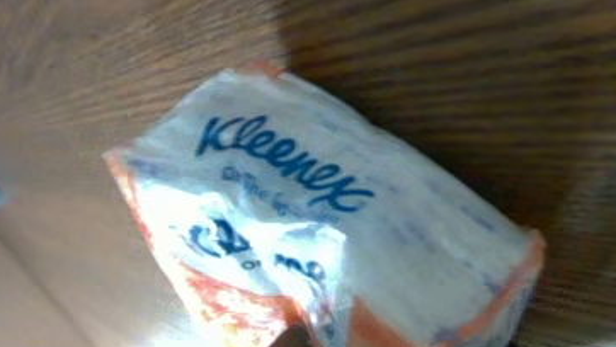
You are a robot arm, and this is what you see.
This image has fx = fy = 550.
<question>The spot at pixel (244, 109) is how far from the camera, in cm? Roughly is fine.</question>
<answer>Around 8 centimetres.</answer>
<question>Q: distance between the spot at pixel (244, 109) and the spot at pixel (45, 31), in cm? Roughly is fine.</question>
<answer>~11 centimetres</answer>
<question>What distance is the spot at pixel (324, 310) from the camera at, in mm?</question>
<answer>Roughly 71 millimetres from the viewpoint.</answer>
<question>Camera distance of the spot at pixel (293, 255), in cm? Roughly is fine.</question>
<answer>Roughly 7 centimetres from the viewpoint.</answer>
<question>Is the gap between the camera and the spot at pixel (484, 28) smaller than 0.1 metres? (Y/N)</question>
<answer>Y.</answer>
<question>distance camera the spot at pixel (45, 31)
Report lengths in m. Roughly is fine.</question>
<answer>The depth is 0.16 metres.</answer>
